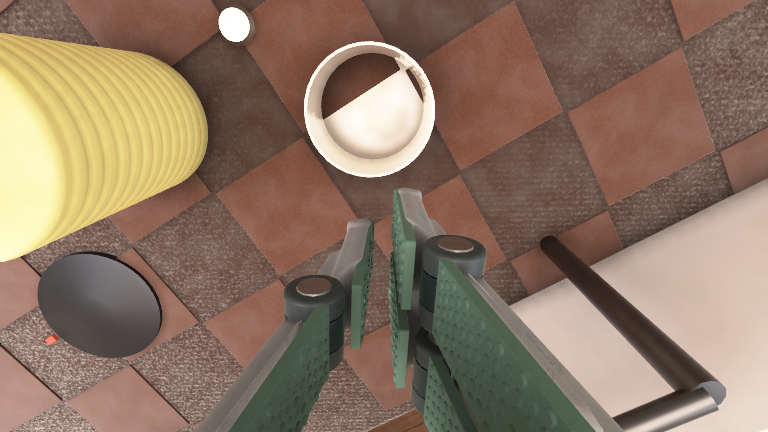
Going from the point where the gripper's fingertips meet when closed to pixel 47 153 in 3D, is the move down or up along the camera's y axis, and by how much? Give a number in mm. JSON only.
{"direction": "up", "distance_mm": 64}

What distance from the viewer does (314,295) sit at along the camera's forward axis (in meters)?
0.12

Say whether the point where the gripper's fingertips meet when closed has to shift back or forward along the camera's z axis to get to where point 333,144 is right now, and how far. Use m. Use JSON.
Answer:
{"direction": "forward", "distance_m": 0.298}

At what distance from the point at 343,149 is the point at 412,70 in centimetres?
13.2

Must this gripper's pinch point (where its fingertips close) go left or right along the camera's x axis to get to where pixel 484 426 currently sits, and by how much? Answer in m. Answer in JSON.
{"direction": "right", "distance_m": 0.023}

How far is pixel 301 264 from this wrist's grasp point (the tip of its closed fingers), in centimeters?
39.8

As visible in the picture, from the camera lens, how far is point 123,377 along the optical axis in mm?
614

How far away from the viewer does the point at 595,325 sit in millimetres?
453

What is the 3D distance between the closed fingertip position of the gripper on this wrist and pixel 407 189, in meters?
0.04

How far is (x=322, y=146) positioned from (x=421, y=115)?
0.14 m

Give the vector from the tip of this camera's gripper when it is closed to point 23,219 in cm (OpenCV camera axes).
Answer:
(-25.4, -1.9, 9.1)

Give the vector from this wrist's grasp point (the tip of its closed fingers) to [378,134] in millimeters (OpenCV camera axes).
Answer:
(-6, -127, 313)

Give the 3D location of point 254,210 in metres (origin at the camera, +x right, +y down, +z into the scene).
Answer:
(-0.179, -0.008, 0.520)

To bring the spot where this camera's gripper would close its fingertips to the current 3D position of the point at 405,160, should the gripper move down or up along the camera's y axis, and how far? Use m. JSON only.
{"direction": "up", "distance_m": 0.083}

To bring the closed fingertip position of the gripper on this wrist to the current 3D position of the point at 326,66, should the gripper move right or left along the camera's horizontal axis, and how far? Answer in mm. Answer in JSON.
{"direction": "left", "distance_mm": 59}

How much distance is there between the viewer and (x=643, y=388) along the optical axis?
362 millimetres

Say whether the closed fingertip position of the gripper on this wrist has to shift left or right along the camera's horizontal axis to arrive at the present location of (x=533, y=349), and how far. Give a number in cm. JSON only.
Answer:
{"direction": "right", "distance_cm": 3.0}

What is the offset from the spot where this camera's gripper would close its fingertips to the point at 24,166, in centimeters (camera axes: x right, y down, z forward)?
(-24.1, -5.5, 7.8)

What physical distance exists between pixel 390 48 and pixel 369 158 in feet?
0.52

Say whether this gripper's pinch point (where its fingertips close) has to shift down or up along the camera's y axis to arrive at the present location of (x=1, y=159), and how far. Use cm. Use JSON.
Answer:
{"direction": "up", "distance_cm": 5.8}
